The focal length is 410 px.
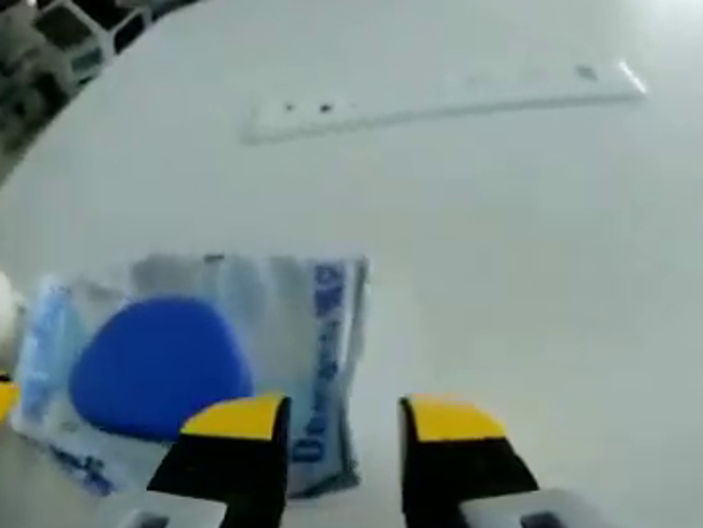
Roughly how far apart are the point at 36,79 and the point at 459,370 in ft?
16.410

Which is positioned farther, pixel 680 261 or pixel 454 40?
pixel 454 40

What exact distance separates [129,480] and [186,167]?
0.759 ft

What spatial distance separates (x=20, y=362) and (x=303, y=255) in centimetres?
19.0

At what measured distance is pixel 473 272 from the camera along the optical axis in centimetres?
18.1

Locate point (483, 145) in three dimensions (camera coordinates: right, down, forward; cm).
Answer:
(7.8, -6.8, 22.7)

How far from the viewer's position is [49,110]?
10.615 ft

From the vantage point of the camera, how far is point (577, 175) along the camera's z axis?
196mm

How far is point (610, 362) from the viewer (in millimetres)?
138

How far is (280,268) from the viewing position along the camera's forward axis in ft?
0.633

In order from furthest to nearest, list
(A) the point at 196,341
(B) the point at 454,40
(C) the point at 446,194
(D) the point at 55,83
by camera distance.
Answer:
(D) the point at 55,83 → (B) the point at 454,40 → (C) the point at 446,194 → (A) the point at 196,341

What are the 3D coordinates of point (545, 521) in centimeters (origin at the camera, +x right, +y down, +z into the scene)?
(3.5, 4.8, 5.8)

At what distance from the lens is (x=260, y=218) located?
0.238 m

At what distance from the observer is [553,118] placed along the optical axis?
8.90 inches

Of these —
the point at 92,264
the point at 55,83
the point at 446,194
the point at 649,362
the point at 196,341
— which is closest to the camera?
the point at 649,362

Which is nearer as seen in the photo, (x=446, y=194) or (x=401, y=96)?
(x=446, y=194)

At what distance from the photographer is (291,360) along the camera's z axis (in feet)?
0.535

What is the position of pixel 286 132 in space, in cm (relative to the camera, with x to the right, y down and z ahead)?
(-4.7, -9.5, 28.7)

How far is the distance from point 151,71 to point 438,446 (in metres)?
0.601

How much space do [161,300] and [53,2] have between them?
7.046ft

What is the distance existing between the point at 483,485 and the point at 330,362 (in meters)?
0.084

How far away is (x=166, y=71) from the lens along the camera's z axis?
0.473m
